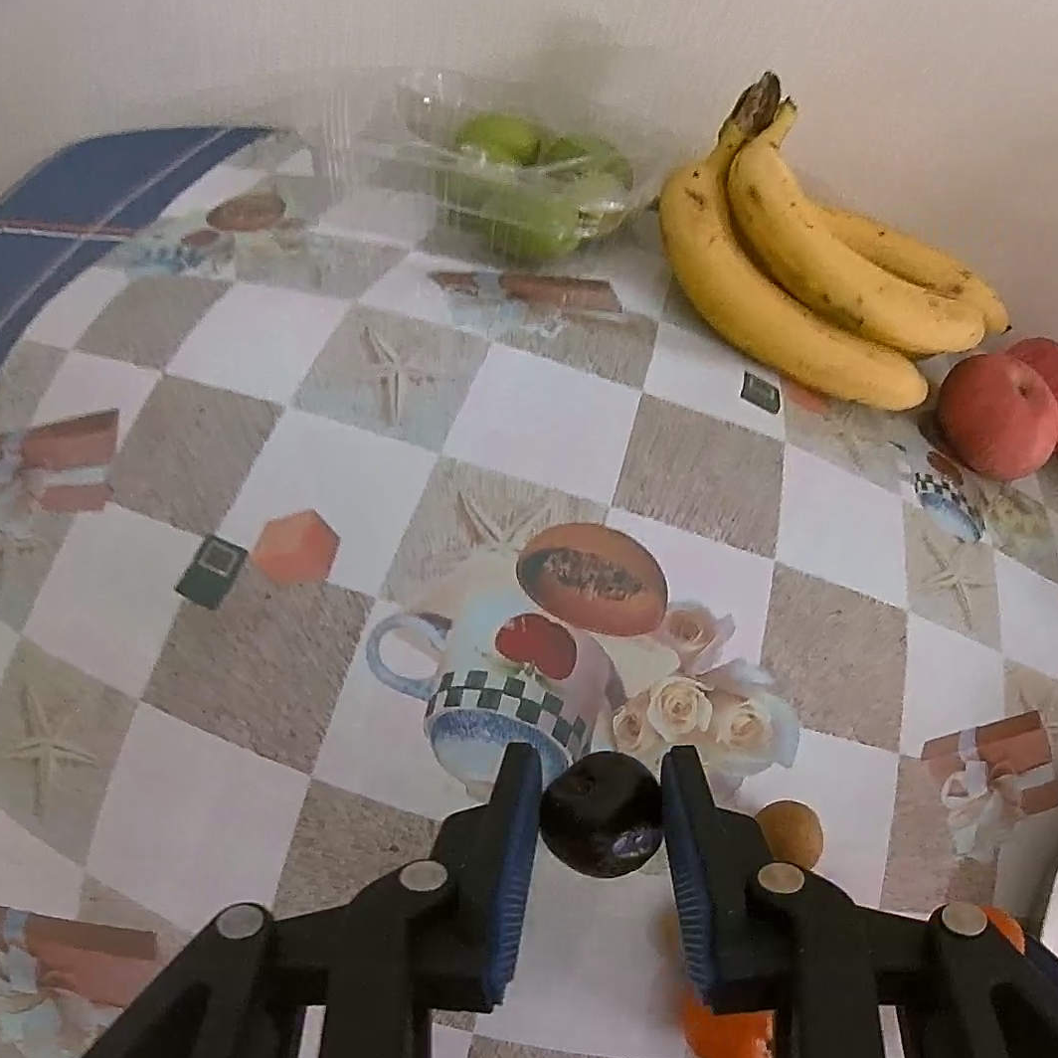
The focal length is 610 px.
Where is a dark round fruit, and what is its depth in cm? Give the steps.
Position in the image: (602, 804)
Edges: (556, 856), (654, 778)
Apparent size = √((654 - 556)² + (856 - 778)²) = 125 px
Actual size ≈ 2.6 cm
Depth = focal length · actual size / apparent size = 610 · 2.6 / 125 = 12.7 cm
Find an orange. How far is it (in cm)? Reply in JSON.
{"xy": [734, 1042], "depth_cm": 13.2}
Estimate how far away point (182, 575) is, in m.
0.18
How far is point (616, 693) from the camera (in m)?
0.20
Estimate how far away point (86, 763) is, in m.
0.14
